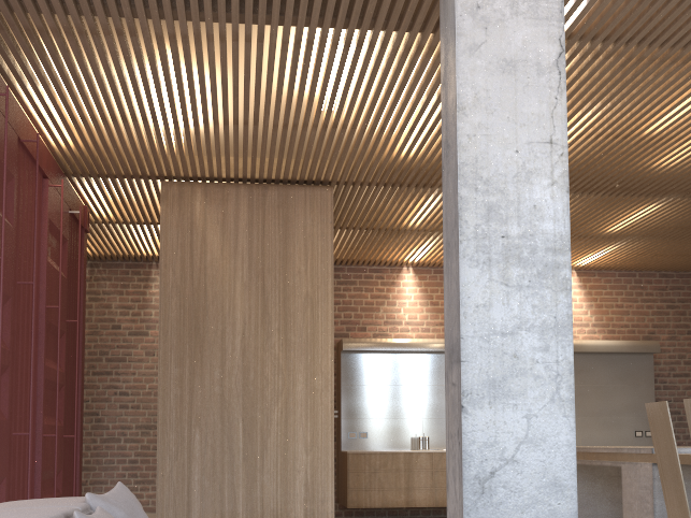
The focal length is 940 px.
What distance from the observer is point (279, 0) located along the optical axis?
16.7 ft

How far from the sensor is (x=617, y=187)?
28.3 feet

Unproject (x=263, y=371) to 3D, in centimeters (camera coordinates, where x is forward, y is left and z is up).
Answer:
(796, 69, -95)

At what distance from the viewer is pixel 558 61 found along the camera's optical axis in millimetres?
4516

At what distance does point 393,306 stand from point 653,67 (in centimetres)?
671

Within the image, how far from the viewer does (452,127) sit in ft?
14.7

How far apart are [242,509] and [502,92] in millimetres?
4615

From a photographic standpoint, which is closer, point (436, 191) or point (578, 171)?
point (578, 171)

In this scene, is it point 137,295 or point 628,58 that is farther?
point 137,295

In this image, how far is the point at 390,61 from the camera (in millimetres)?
5852

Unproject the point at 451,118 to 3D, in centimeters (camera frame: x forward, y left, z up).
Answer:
(452, -50, 65)

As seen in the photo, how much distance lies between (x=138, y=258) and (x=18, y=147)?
214 inches

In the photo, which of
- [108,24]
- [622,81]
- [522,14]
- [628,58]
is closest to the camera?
[522,14]

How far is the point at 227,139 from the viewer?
7282 millimetres

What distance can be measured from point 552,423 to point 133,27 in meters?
3.15

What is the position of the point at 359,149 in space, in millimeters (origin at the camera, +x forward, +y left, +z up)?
(7701, -113, 867)

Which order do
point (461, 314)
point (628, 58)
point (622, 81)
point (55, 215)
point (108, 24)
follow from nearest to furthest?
1. point (461, 314)
2. point (108, 24)
3. point (628, 58)
4. point (622, 81)
5. point (55, 215)

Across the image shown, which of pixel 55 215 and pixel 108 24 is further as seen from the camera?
pixel 55 215

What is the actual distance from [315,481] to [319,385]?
0.82 meters

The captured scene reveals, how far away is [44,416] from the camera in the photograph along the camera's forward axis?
7.07 m

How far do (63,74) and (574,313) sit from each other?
8271mm

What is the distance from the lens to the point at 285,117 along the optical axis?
22.4ft

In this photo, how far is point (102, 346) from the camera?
462 inches
